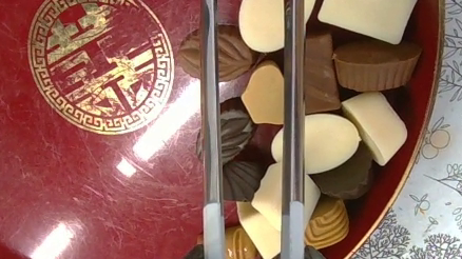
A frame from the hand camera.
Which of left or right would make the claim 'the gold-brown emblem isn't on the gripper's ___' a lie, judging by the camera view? left
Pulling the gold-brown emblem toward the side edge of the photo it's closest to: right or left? left
